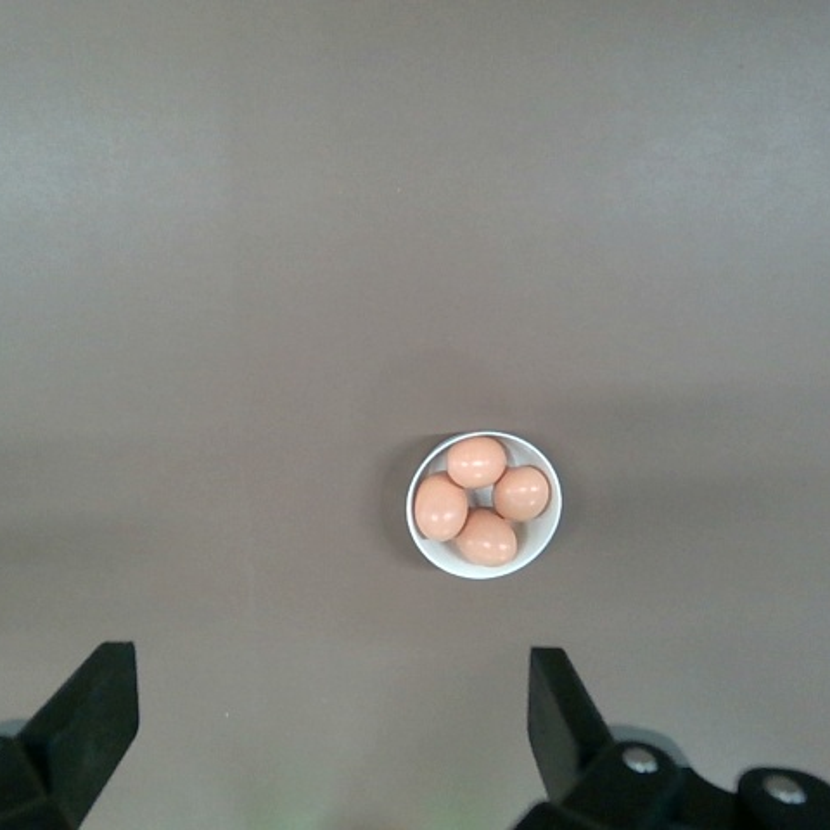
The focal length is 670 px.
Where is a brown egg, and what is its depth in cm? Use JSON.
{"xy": [488, 540], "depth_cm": 50.6}
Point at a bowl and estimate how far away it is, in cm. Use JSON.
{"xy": [535, 535], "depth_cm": 52.3}
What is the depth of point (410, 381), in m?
0.53
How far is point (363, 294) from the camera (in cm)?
51.2
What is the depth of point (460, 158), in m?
0.49
